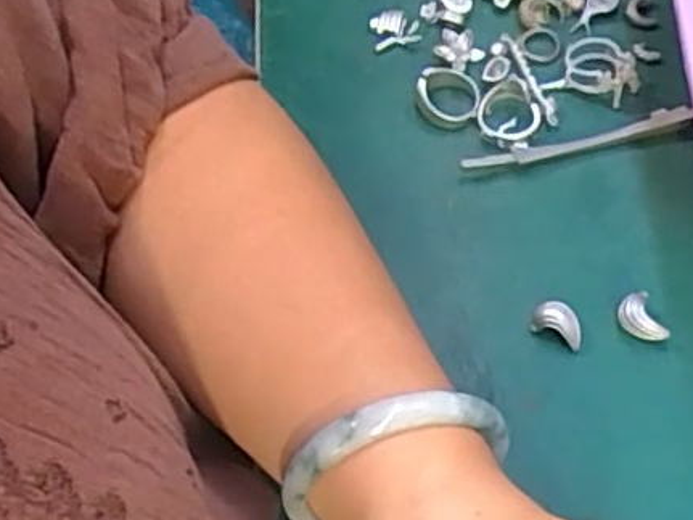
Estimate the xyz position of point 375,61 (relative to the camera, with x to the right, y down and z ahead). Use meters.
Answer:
(0.013, -0.086, 0.411)

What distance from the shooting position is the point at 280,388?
0.895 feet

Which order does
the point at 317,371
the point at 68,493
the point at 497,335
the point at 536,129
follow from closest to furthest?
the point at 68,493 → the point at 317,371 → the point at 497,335 → the point at 536,129

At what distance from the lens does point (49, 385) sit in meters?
0.209

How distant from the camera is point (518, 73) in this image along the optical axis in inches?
15.42

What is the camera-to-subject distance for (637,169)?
36.5 centimetres

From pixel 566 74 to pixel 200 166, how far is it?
170mm

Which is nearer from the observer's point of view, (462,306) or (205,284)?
(205,284)

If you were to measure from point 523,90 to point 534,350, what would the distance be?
0.384 feet

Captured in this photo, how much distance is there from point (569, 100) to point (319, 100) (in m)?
0.107

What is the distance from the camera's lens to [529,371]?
0.328 meters

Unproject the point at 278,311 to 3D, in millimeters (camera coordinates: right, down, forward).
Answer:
(-20, 15, 275)

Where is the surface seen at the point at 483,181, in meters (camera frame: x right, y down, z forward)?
(0.055, -0.032, 0.370)

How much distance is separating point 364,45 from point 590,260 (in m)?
0.145

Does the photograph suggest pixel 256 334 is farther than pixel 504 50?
No

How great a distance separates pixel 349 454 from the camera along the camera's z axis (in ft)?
0.806

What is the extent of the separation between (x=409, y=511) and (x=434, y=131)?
194 millimetres

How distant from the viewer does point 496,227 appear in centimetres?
35.9

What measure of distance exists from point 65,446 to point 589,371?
7.49 inches

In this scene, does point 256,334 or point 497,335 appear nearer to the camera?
point 256,334

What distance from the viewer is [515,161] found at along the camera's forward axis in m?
0.370

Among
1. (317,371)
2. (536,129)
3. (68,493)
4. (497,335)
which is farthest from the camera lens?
(536,129)

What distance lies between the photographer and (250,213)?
0.294 m
